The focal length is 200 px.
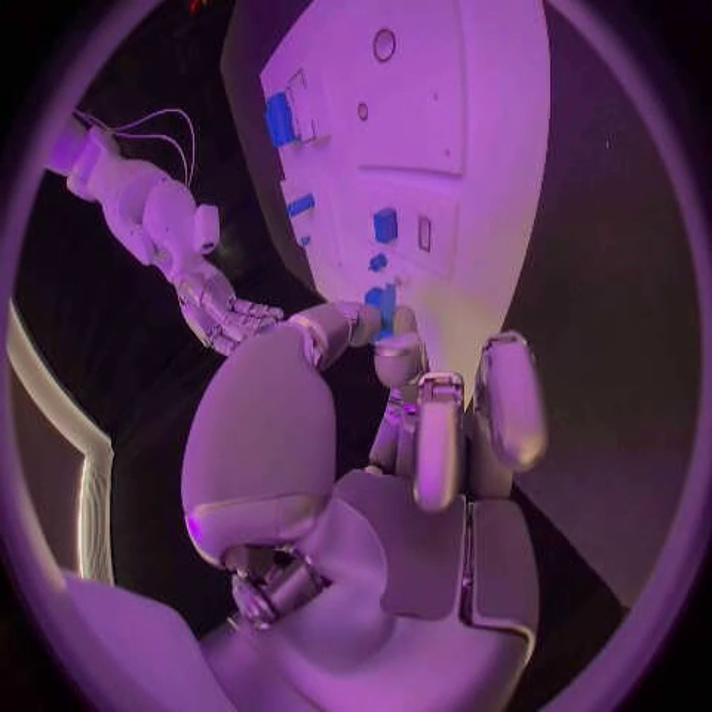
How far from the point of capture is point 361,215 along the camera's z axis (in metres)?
0.193

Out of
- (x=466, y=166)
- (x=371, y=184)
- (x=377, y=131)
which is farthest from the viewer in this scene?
(x=371, y=184)

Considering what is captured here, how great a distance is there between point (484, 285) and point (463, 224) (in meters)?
0.039

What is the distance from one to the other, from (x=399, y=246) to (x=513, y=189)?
106 mm

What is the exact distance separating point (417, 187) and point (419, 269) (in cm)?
6.1

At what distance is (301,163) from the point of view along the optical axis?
226 millimetres

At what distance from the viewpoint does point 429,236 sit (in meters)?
0.142

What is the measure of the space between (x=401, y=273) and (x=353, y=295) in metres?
0.114

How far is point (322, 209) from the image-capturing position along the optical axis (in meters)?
0.241

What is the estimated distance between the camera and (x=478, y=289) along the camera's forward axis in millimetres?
136

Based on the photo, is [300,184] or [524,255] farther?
[300,184]

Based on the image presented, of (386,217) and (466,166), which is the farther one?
(386,217)

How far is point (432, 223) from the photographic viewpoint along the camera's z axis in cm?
13.4

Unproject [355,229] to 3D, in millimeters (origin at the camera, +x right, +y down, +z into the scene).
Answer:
(-3, -114, 211)

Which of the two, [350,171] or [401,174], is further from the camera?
[350,171]

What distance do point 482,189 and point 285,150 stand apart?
0.297m

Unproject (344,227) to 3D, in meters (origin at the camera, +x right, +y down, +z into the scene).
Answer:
(-0.016, -0.124, 0.226)

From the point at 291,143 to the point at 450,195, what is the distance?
0.814 ft

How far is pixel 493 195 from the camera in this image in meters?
0.091

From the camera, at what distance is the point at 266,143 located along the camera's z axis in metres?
0.278

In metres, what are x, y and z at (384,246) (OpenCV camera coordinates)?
(0.027, -0.087, 0.191)

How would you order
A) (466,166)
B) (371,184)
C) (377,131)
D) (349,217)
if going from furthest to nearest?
(349,217) > (371,184) > (377,131) > (466,166)

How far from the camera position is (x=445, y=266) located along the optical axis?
0.145 m
